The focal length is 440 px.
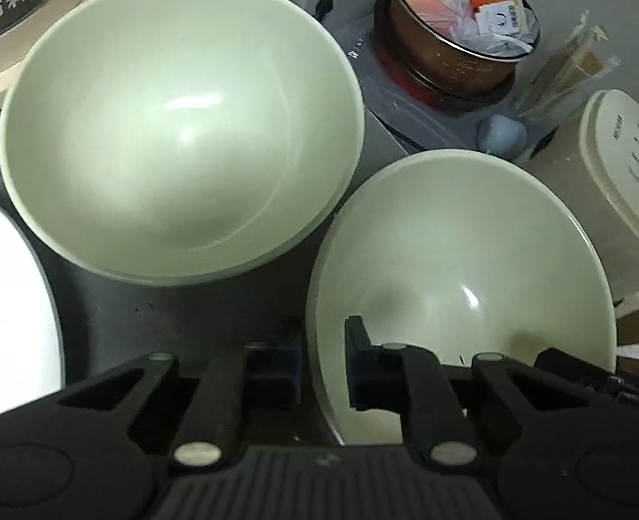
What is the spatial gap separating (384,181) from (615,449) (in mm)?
127

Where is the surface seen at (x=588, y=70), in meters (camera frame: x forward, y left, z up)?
(0.464, -0.361, 0.245)

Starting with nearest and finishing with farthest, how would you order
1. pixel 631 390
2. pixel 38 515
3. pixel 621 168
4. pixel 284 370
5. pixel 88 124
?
pixel 38 515
pixel 284 370
pixel 631 390
pixel 88 124
pixel 621 168

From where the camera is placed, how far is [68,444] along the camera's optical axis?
0.192ft

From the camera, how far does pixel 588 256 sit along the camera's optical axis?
17.9 cm

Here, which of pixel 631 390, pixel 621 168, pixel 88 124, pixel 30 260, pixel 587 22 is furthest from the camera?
pixel 587 22

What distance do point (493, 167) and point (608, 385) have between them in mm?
107

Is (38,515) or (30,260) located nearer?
(38,515)

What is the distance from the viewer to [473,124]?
596 millimetres

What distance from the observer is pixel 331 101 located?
0.588ft

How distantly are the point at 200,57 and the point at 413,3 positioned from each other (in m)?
0.415

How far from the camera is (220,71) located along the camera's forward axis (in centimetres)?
20.3

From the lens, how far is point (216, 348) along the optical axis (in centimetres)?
19.7

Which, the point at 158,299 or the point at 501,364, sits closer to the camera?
the point at 501,364

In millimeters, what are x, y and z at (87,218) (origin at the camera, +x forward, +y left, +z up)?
(169, 100, 16)

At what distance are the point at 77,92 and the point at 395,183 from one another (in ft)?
0.495

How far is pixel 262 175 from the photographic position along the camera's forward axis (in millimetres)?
215

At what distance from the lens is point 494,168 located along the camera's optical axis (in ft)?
0.579

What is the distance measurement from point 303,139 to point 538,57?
23.30 inches

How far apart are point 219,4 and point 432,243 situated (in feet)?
0.505

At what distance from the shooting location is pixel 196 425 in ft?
0.230

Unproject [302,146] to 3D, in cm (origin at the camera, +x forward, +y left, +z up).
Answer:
(19.7, 0.8, 5.2)
